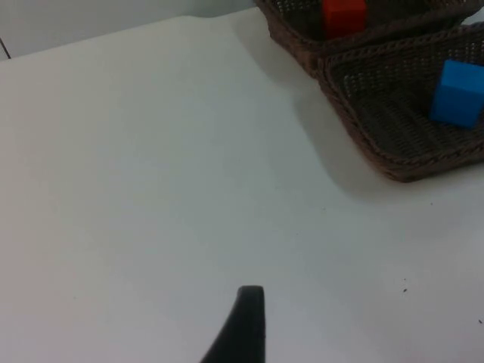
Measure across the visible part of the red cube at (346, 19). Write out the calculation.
True span ~ 5.5 cm
Opposite edges: (323, 19), (365, 19)
Apparent span = 365 - 323 = 42 px
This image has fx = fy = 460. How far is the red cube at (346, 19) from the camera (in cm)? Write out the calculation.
Distance from the camera = focal length * true span / apparent span = 460 * 5.5 / 42 = 60.2 cm
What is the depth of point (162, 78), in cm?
65.0
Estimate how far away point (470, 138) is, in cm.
52.3
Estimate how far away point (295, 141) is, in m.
0.557
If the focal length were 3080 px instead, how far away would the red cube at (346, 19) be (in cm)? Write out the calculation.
Distance from the camera = focal length * true span / apparent span = 3080 * 5.5 / 42 = 403.3 cm
